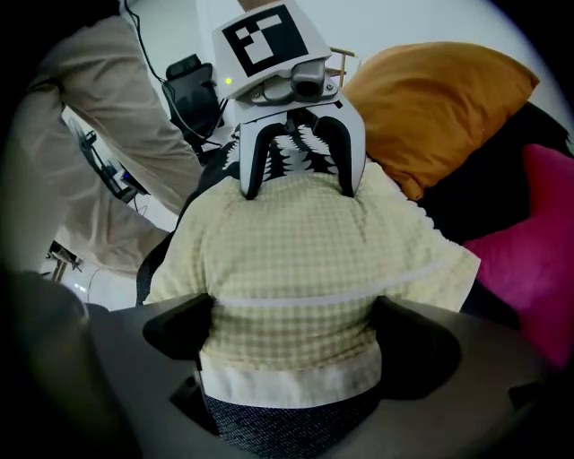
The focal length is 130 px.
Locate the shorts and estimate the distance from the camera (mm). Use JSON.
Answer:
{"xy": [296, 242], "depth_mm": 95}

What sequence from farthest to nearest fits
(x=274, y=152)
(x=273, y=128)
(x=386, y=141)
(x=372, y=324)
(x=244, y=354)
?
(x=274, y=152)
(x=386, y=141)
(x=273, y=128)
(x=372, y=324)
(x=244, y=354)

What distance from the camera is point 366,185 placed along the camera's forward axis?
0.145 metres

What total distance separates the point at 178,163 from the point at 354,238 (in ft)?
1.299

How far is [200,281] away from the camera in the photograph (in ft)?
0.339

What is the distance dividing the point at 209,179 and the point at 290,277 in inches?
10.15

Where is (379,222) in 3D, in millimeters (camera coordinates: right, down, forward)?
(88, -9, 115)

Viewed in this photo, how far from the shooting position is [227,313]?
3.71 inches

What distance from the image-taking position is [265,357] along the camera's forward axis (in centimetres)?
6.6

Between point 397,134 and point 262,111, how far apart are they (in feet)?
0.650

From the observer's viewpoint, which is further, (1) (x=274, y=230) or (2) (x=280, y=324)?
(1) (x=274, y=230)

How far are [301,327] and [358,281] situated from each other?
0.049 meters

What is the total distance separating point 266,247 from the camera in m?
0.094

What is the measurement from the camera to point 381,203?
12.9 centimetres

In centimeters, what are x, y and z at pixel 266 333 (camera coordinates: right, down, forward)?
(-1.3, 6.4, 7.3)

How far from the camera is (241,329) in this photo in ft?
0.251

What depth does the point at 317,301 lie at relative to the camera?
7.7 centimetres

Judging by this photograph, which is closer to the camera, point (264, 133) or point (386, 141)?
point (264, 133)
